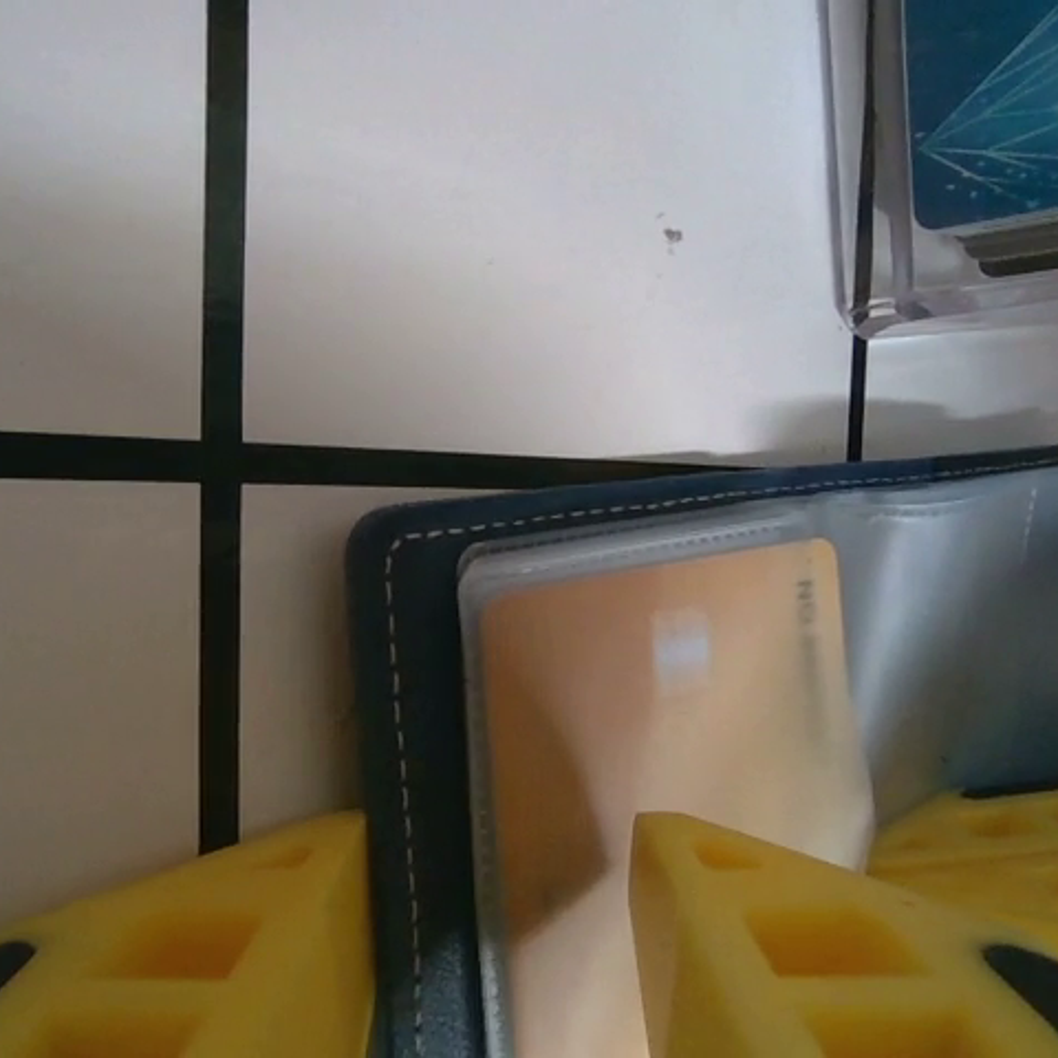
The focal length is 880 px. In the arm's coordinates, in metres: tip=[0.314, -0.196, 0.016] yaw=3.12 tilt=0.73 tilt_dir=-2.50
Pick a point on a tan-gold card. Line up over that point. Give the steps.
Tan-gold card: pixel (673, 706)
Where the gripper would land: (504, 851)
Offset right in the image ~ 0.021 m
Offset up in the image ~ 0.013 m
Image right, in the arm's axes = (cos(yaw), sin(yaw)) = (cos(3.12), sin(3.12)) = (-1.000, 0.022)
Image up, in the arm's axes = (-sin(yaw), cos(yaw)) = (-0.022, -1.000)
Move = offset right * image right + offset up * image up = 0.021 * (-1.000, 0.022) + 0.013 * (-0.022, -1.000) = (-0.021, -0.013) m
Target = tip + move = (0.314, -0.196) + (-0.021, -0.013) = (0.293, -0.209) m
Distance to move = sqrt((-0.021)**2 + (-0.013)**2) = 0.025 m
Lined up to begin with (within 0.02 m)? 0.025 >= 0.02, so no
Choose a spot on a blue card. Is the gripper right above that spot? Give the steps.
Blue card: pixel (1048, 113)
Where the gripper would land: (504, 851)
Offset right in the image ~ 0.078 m
Offset up in the image ~ 0.091 m
Image right, in the arm's axes = (cos(yaw), sin(yaw)) = (cos(3.12), sin(3.12)) = (-1.000, 0.022)
Image up, in the arm's axes = (-sin(yaw), cos(yaw)) = (-0.022, -1.000)
Move = offset right * image right + offset up * image up = 0.078 * (-1.000, 0.022) + 0.091 * (-0.022, -1.000) = (-0.080, -0.089) m
Target = tip + move = (0.314, -0.196) + (-0.080, -0.089) = (0.234, -0.285) m
Distance to move = sqrt((-0.080)**2 + (-0.089)**2) = 0.120 m
Lined up (within 0.02 m)? 0.120 >= 0.02, so no
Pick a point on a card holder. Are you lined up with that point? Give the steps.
Card holder: pixel (849, 243)
Where the gripper would land: (504, 851)
Offset right in the image ~ 0.069 m
Offset up in the image ~ 0.078 m
Image right, in the arm's axes = (cos(yaw), sin(yaw)) = (cos(3.12), sin(3.12)) = (-1.000, 0.022)
Image up, in the arm's axes = (-sin(yaw), cos(yaw)) = (-0.022, -1.000)
Move = offset right * image right + offset up * image up = 0.069 * (-1.000, 0.022) + 0.078 * (-0.022, -1.000) = (-0.071, -0.076) m
Target = tip + move = (0.314, -0.196) + (-0.071, -0.076) = (0.243, -0.272) m
Distance to move = sqrt((-0.071)**2 + (-0.076)**2) = 0.104 m
Lined up (within 0.02 m)? 0.104 >= 0.02, so no
